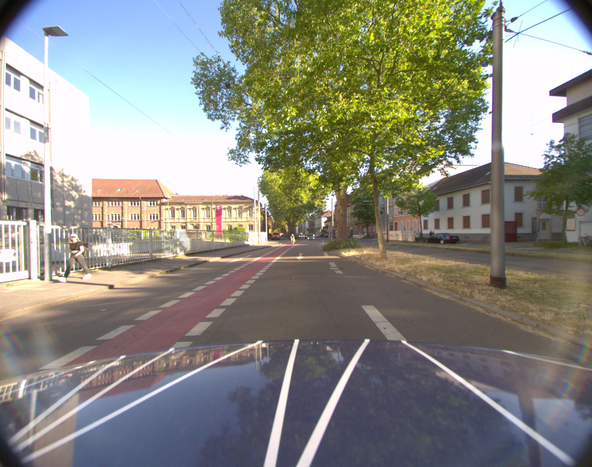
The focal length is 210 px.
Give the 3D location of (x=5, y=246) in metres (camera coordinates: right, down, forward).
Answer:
(-9.10, 0.33, 6.48)

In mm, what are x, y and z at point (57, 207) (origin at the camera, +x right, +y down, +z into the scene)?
(-29630, -3511, 25712)

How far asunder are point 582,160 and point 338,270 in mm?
22931

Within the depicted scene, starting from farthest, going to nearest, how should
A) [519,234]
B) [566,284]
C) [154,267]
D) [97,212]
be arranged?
[97,212]
[519,234]
[154,267]
[566,284]

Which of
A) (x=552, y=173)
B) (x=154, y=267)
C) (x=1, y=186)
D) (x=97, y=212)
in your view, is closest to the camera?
(x=154, y=267)

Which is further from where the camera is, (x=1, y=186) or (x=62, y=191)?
(x=62, y=191)

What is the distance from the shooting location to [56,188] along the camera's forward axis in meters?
25.6

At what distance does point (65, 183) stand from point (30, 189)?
13.0 feet

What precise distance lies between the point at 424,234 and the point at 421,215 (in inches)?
218

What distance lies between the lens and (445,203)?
3455 cm

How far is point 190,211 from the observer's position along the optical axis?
177ft

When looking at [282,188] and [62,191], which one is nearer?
[282,188]

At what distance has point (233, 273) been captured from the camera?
9272mm

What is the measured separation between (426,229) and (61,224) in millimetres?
55301

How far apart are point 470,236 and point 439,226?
608cm

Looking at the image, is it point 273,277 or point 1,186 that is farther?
point 1,186

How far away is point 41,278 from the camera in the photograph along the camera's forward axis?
7.57 meters

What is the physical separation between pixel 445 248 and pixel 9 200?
42.4m

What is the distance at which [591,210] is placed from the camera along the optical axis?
1852cm

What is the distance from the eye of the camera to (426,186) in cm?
3290

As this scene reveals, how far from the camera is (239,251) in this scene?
20.7 metres

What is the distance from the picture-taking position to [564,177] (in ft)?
55.6

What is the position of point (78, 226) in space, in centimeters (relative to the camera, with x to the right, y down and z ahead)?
(-2975, -132, 2829)
